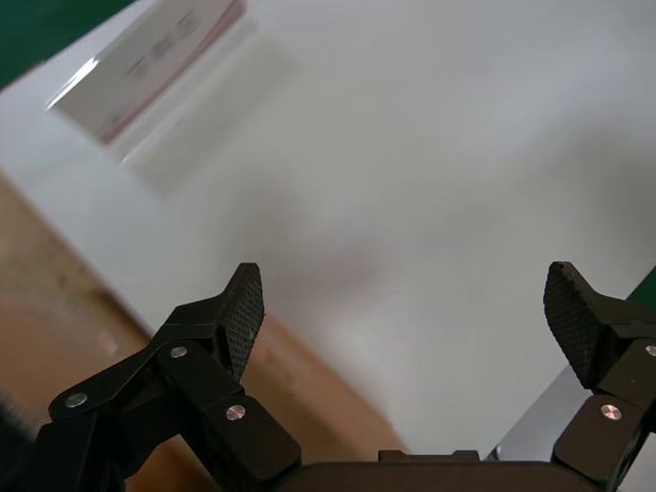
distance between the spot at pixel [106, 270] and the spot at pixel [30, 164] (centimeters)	12.0
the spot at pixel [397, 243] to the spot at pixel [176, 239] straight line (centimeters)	21.9
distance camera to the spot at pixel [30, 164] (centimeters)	43.3
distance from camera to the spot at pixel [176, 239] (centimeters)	43.9
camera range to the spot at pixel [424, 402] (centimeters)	46.9
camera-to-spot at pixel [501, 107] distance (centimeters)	47.0
